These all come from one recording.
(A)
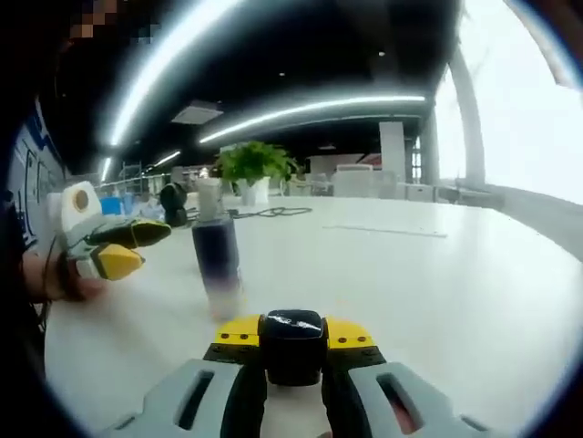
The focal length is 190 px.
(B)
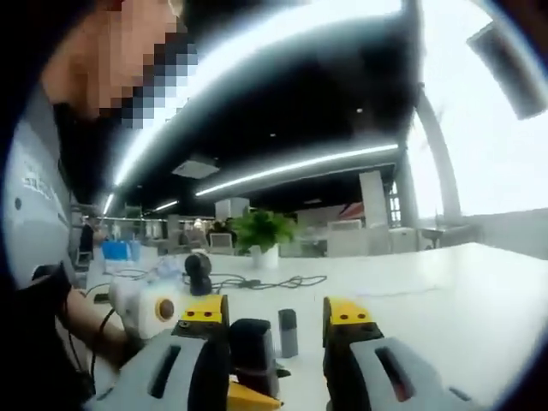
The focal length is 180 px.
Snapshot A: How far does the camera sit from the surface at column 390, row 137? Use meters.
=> It's 4.32 meters away.
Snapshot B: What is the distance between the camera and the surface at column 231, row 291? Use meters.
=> It's 0.56 meters away.
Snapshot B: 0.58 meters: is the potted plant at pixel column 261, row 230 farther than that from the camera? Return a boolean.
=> true
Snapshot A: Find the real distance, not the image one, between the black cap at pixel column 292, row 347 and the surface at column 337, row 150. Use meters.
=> Roughly 5.42 meters in a straight line.
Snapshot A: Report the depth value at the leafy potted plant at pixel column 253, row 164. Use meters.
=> The depth is 0.82 meters.
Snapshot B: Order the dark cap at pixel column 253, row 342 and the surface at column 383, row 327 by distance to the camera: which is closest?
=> Pretty sure it's the dark cap at pixel column 253, row 342.
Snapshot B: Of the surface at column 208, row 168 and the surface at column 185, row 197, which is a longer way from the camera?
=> The surface at column 185, row 197 is more distant.
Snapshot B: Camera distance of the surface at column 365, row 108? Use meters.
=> About 2.31 meters from the camera.
